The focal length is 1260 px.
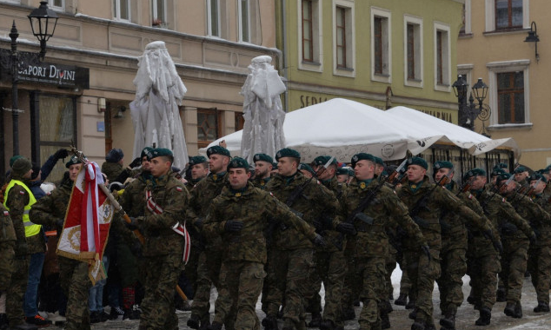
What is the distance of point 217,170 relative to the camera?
41.1ft

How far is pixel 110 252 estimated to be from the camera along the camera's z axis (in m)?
14.4

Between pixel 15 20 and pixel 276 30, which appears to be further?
pixel 276 30

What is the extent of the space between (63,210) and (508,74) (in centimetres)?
3596

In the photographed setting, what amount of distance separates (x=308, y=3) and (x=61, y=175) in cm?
1066

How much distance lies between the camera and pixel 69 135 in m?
22.6

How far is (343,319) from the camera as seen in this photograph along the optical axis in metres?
12.9

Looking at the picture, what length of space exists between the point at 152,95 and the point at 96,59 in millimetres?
5595

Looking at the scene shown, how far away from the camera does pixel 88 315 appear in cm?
1065

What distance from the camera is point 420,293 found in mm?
12405

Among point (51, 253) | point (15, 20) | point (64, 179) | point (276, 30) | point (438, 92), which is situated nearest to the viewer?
point (64, 179)

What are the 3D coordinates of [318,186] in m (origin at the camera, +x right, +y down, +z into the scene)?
(0.42, 0.21, 12.29)

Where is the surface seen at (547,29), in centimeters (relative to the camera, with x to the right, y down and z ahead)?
(963, -478, 4442)

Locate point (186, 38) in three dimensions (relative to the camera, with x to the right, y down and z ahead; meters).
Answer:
(-1.81, -2.56, 25.61)

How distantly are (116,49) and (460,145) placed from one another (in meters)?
7.08

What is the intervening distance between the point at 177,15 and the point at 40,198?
13577mm

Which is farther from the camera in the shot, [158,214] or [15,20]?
[15,20]

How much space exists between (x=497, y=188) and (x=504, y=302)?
1.79 m

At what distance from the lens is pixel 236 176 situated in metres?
10.9

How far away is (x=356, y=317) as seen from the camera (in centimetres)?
1439

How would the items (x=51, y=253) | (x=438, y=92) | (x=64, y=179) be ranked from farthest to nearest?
(x=438, y=92)
(x=51, y=253)
(x=64, y=179)

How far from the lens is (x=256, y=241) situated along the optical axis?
10837 millimetres
